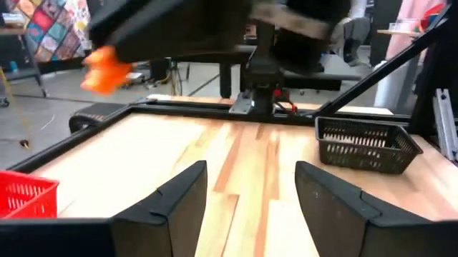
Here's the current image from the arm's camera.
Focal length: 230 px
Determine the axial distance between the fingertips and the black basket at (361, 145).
24.5 centimetres
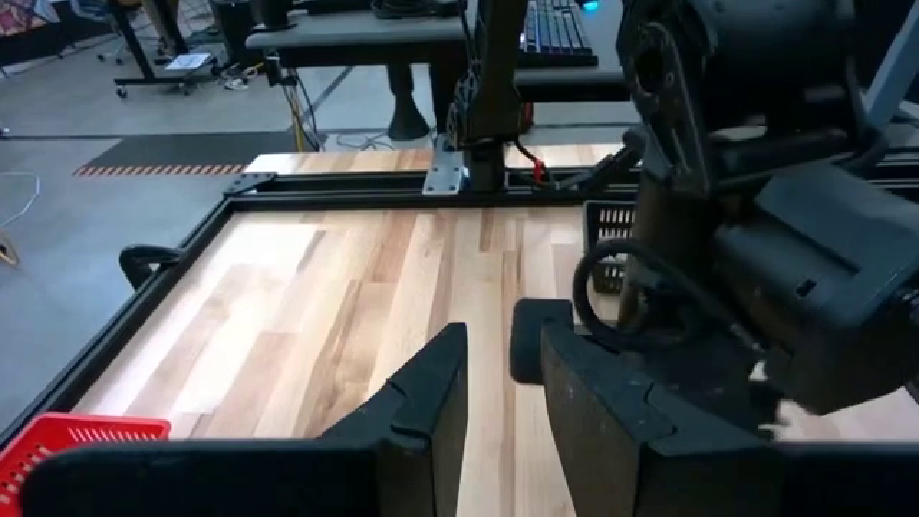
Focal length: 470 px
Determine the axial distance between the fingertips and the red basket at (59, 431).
18.7 centimetres
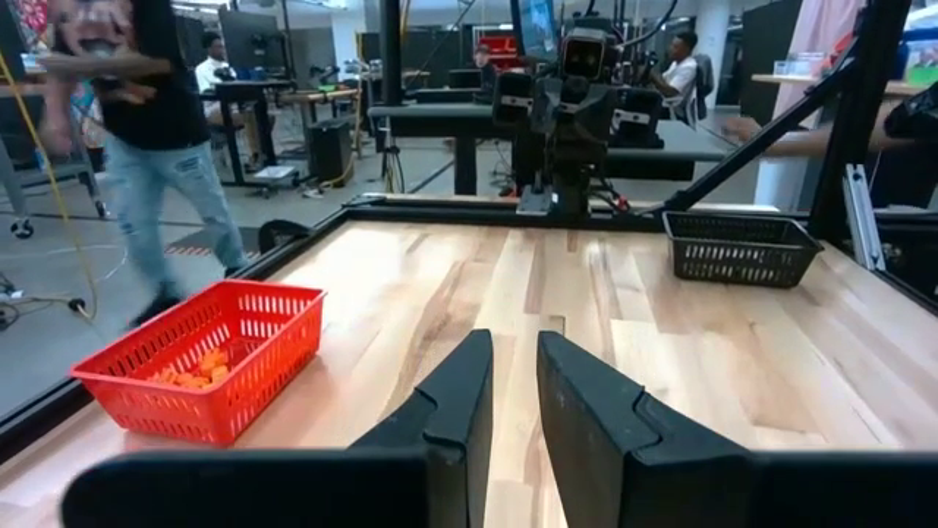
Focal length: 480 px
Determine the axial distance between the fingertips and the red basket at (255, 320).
29.2 centimetres
